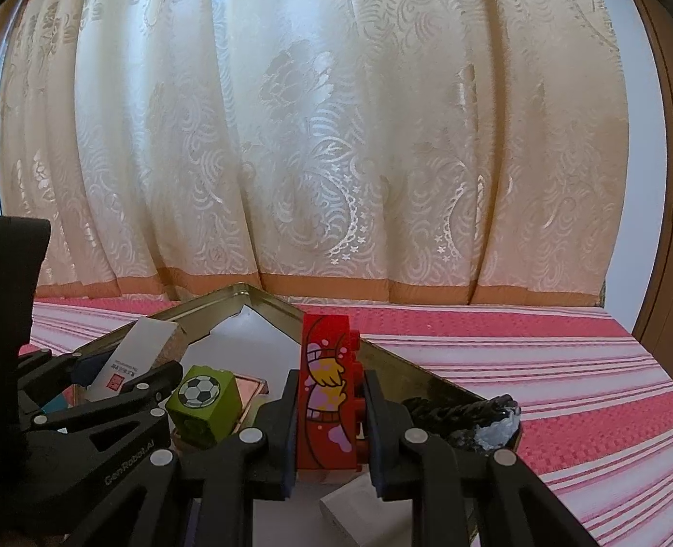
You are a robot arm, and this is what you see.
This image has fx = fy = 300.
Q: Which is nearer in depth, the spot at pixel <461, 283> or the spot at pixel <478, 175>?
A: the spot at pixel <478, 175>
Q: Which is nearer in depth, the spot at pixel <365, 455> or the spot at pixel <181, 133>?
A: the spot at pixel <365, 455>
Q: Which is nearer in depth, the spot at pixel <455, 269> or the spot at pixel <422, 357>?
A: the spot at pixel <422, 357>
Q: Does the spot at pixel <390, 212> sit beyond the 0.5 m mark from the camera? Answer yes or no.
A: no
Q: How much is the distance from the spot at pixel <181, 133> to the spot at pixel <365, 455> in m? Round it.
A: roughly 0.34 m
